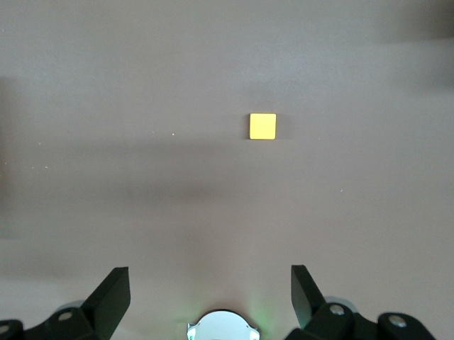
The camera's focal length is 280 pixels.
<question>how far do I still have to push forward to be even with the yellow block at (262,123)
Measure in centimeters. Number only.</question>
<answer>39.5</answer>
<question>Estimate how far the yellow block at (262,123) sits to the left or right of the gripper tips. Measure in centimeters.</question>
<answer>right by 8.2</answer>
